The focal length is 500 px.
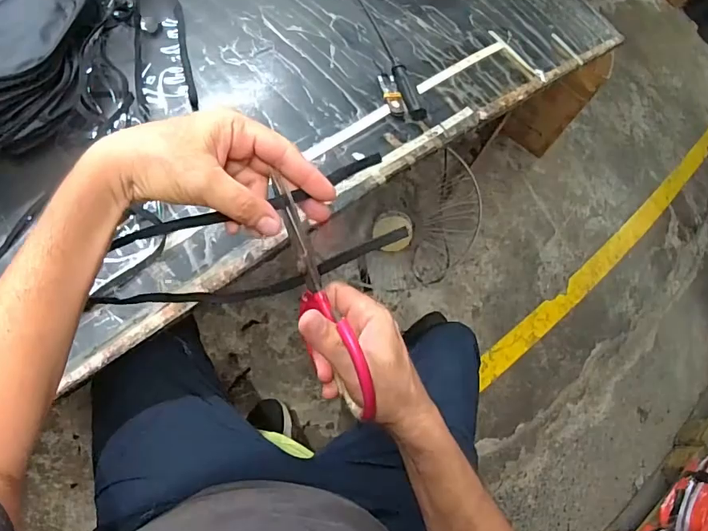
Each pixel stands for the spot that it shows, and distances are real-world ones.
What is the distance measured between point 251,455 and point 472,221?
110.5 centimetres

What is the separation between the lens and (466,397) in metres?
0.668

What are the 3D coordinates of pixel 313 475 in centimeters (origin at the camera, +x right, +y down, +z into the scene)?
(-3.9, 23.7, 52.7)

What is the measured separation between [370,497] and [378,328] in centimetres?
23.8

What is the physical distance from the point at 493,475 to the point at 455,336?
728 millimetres

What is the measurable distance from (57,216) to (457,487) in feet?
1.207

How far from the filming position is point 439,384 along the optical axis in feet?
2.187

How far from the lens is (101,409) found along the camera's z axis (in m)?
0.516

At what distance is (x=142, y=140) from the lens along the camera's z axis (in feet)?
0.982

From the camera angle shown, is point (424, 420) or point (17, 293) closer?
point (17, 293)

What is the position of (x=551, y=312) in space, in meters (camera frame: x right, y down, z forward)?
(0.634, 0.118, 1.474)

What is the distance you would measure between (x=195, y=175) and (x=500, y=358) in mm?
1226

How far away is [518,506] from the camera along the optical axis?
4.063 ft

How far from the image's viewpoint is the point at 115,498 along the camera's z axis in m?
0.462

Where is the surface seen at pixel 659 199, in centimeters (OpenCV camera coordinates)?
(133.1, -34.2, 180.7)

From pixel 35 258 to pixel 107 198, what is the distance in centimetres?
6.4

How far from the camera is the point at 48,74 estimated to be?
46.9 cm

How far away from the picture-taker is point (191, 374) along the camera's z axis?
567 millimetres

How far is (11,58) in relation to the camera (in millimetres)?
445
